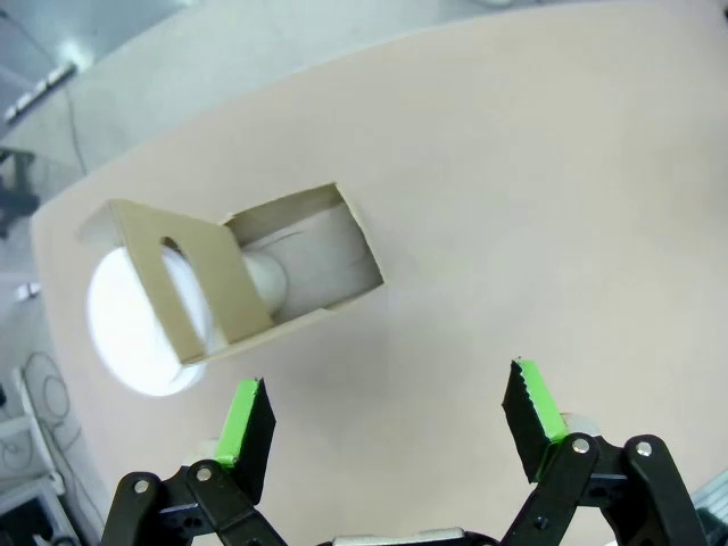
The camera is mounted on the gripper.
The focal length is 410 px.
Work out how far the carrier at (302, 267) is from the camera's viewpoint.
0.38 metres
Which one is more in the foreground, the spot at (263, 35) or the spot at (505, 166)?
the spot at (505, 166)
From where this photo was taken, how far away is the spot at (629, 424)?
0.35 metres
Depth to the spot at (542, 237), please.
0.36 metres
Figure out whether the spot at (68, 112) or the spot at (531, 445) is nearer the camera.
the spot at (531, 445)
